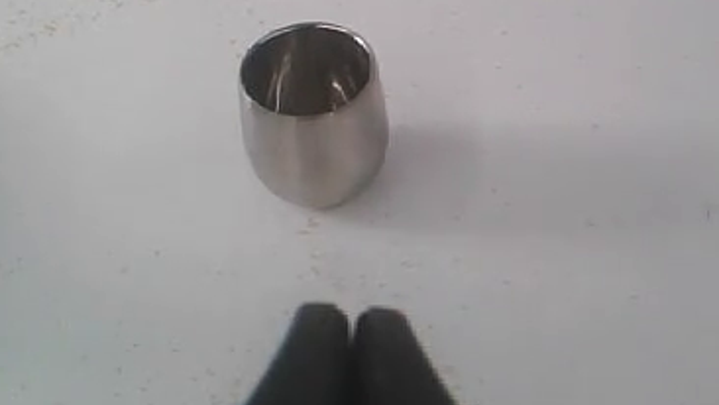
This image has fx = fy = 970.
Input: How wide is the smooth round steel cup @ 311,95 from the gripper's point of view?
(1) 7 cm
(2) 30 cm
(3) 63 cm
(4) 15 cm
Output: (1) 7 cm
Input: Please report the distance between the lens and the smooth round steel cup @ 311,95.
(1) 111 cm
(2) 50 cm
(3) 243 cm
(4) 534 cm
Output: (2) 50 cm
